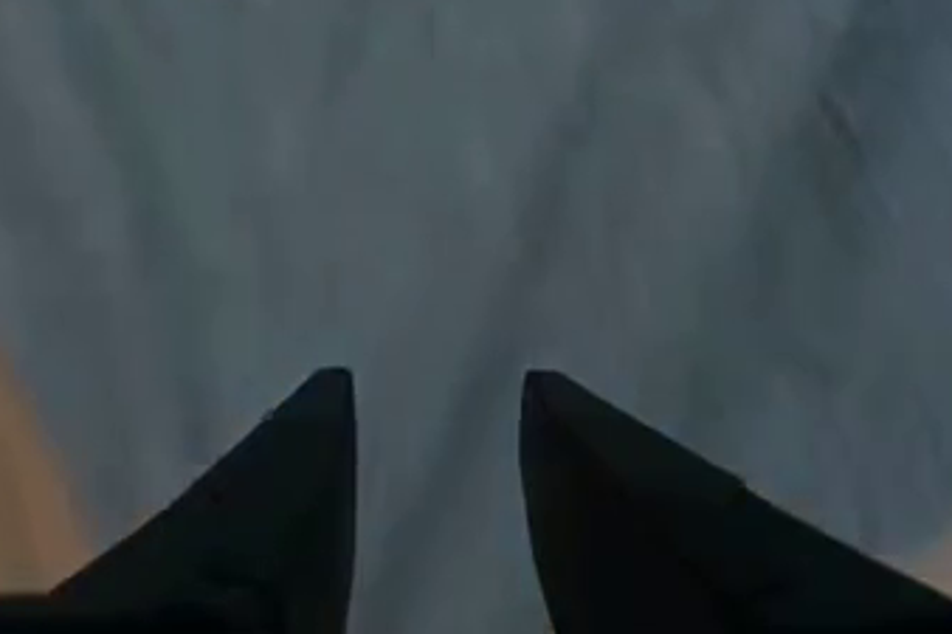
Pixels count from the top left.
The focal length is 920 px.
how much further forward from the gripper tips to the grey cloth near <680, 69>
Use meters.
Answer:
0.079 m
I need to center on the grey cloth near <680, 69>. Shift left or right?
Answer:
right
